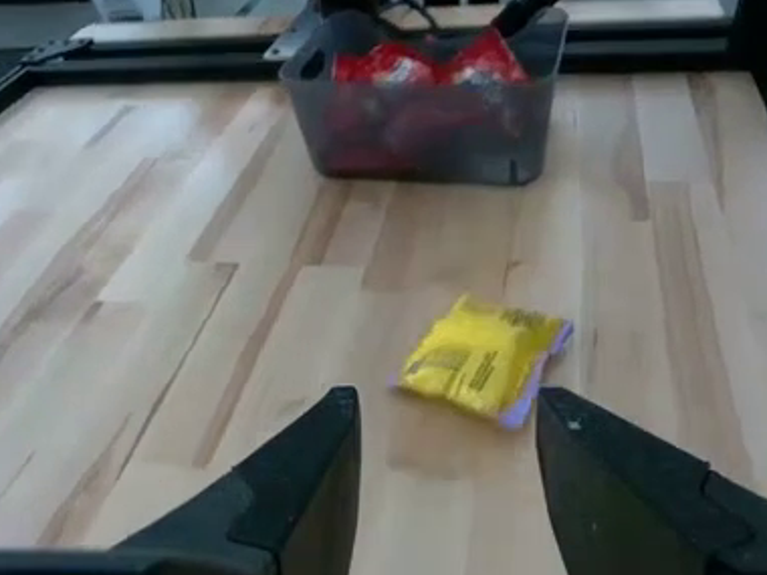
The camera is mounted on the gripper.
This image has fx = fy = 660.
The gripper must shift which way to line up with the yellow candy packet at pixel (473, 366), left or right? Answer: Right, no doubt.
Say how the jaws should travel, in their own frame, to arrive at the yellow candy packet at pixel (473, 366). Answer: Shift 30 millimetres right, 88 millimetres down and 202 millimetres forward.
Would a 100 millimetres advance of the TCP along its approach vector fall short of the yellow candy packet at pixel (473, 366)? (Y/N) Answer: Y.
